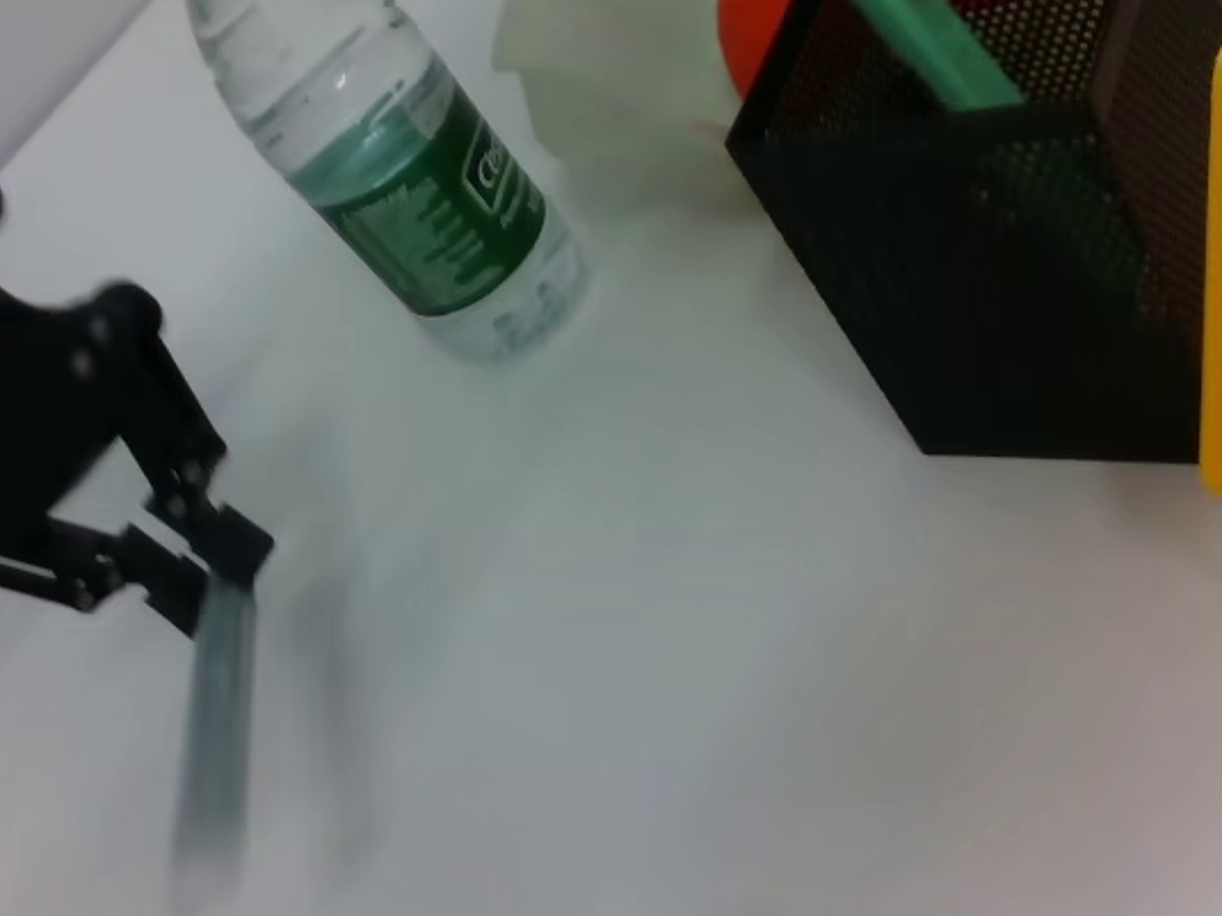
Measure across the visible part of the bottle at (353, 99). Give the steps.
Actual size: about 5.8 cm
Opposite edges: (272, 165), (427, 41)
Size in the image = sqrt((427 - 272)^2 + (165 - 41)^2) = 198 px
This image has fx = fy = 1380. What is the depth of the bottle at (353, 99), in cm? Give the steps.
Depth = focal length * actual size / size in the image = 1380 * 5.8 / 198 = 40.4 cm
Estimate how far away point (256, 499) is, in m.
0.492
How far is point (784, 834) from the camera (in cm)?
30.4
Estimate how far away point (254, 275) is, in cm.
59.4
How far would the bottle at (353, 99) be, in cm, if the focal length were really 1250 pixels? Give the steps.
Depth = focal length * actual size / size in the image = 1250 * 5.8 / 198 = 36.6 cm
